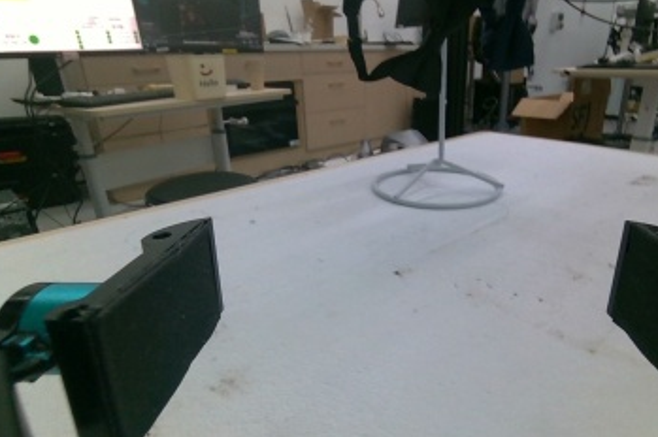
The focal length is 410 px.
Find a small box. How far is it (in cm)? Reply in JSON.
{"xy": [197, 70], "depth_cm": 136.2}
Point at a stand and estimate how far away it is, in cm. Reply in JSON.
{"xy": [438, 164], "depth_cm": 50.2}
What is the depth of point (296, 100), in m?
2.843
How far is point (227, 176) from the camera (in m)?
1.297
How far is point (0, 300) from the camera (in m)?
0.248
